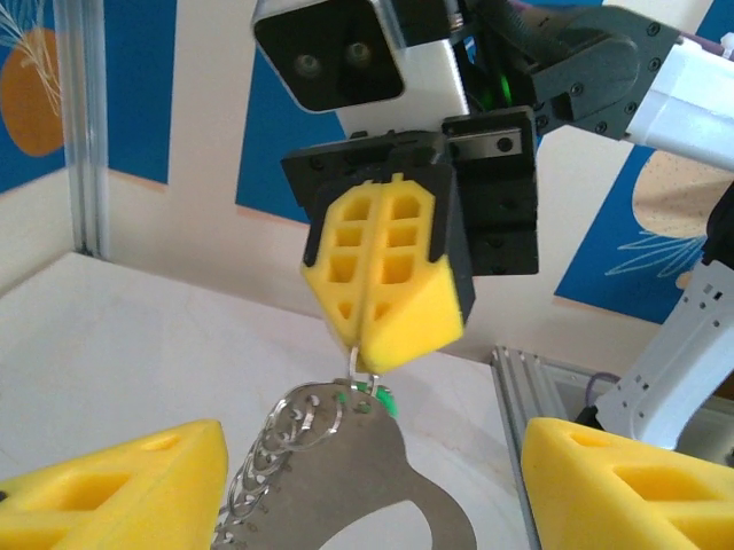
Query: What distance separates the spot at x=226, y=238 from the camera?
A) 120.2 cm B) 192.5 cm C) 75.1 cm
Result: C
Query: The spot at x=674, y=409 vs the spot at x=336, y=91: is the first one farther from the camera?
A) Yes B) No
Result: A
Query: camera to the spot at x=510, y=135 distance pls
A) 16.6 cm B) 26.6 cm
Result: A
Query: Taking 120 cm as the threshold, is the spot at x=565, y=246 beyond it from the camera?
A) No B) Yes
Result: A
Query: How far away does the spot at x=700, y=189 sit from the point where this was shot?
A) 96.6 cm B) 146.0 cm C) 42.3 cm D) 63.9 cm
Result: D
